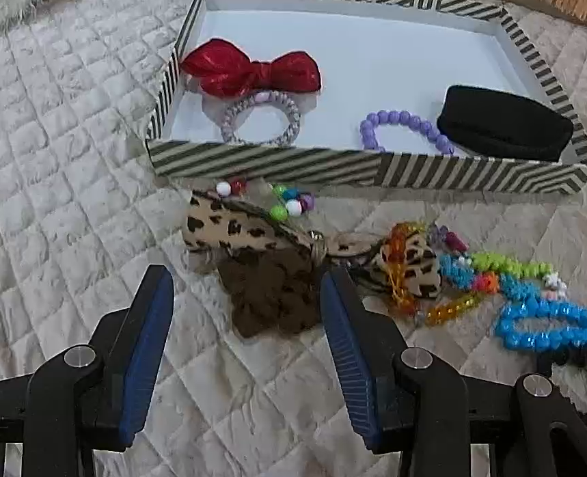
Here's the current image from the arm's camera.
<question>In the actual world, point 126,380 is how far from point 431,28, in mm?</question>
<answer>433</answer>
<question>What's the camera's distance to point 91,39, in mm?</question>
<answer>357</answer>
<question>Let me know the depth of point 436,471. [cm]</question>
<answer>5.6</answer>
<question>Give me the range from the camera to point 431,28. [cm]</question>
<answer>38.5</answer>
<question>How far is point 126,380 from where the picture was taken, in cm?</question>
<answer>7.4</answer>
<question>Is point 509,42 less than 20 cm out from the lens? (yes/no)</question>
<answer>no</answer>
